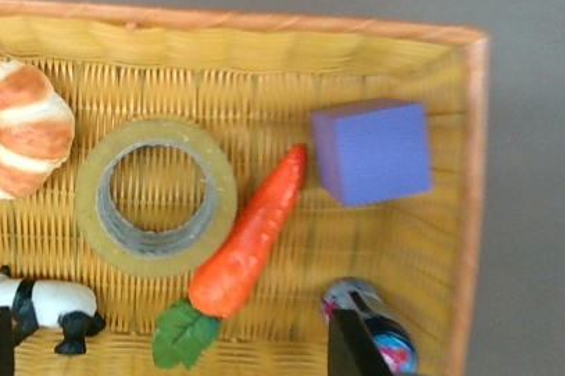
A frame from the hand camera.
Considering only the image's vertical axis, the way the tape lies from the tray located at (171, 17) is down.
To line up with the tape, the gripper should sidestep left.
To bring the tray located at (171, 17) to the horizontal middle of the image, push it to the right.
